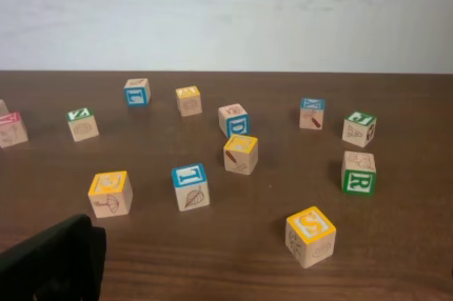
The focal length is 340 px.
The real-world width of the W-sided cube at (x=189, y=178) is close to 30 mm.
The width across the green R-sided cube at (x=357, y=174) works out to 33 mm.
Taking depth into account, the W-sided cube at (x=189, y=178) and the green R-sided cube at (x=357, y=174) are 163 mm apart.
